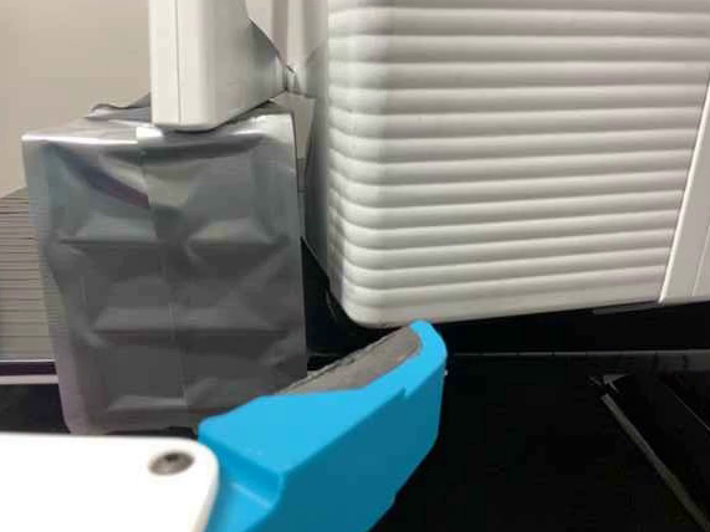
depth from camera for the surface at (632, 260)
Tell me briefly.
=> About 205 millimeters.
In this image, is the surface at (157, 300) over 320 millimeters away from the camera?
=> nope
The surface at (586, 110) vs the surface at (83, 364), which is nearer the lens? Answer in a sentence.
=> The surface at (586, 110) is closer to the camera.
